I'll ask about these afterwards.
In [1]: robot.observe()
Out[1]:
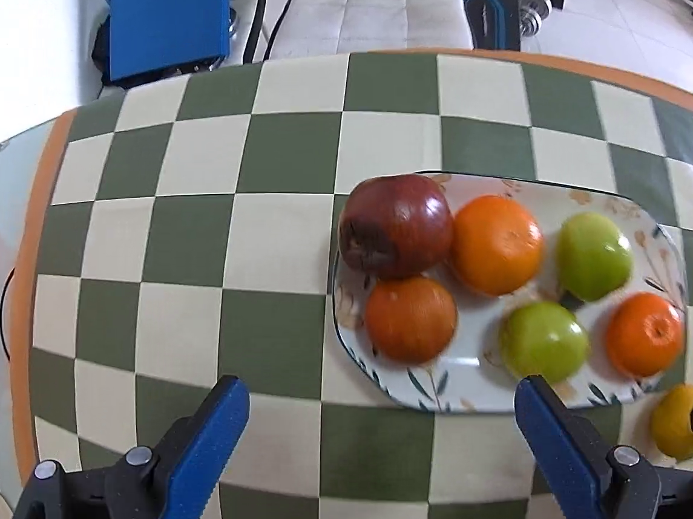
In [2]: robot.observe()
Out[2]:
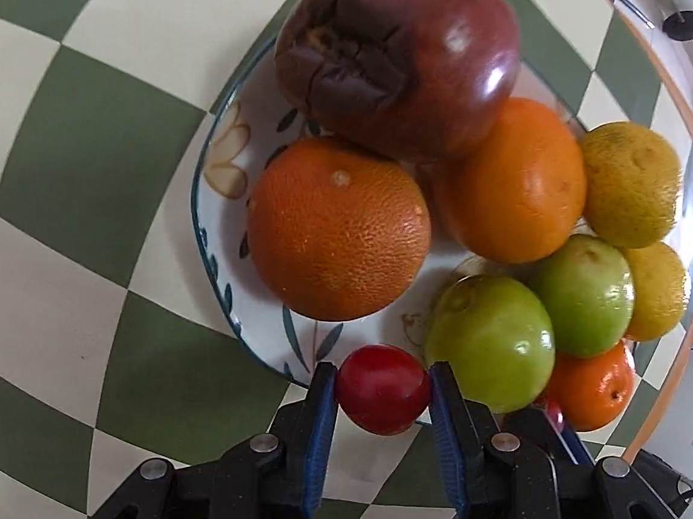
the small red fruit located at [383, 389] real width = 3.0 centimetres.
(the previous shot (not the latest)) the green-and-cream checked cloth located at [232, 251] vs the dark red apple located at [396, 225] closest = The dark red apple.
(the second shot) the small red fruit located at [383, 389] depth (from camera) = 11.0 centimetres.
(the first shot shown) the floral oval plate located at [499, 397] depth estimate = 22.5 centimetres.
